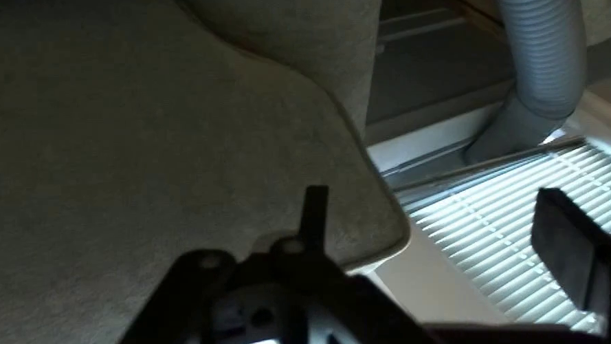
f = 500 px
**how far away is the spot at pixel x=133, y=221 from the grey ribbed hose at x=540, y=12
Measure in mm.**
730

**So how far away from us is the grey ribbed hose at x=540, y=12 in this picture? Measure in mm.**
797

**Compute the depth of the spot at pixel x=447, y=54 in camera coordinates. Measure in mm.**
1194

**What's the depth to the spot at pixel x=133, y=221? Measure in mm.**
359

**Range to the spot at pixel x=80, y=114? Measure in mm.**
376

**Does the spot at pixel x=168, y=127 appear closer to the camera than the spot at pixel x=354, y=29 in this picture? Reply YES or NO.**
YES.

